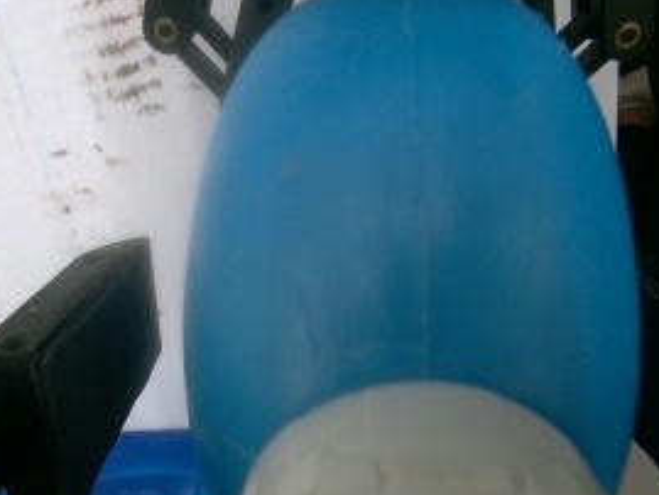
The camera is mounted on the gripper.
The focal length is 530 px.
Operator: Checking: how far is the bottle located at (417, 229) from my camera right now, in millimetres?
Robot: 64 mm
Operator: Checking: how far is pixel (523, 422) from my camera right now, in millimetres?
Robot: 60 mm
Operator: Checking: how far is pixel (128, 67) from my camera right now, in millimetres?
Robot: 269 mm
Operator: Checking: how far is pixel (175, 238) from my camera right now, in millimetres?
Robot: 298 mm
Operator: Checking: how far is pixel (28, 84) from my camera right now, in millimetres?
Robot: 275 mm
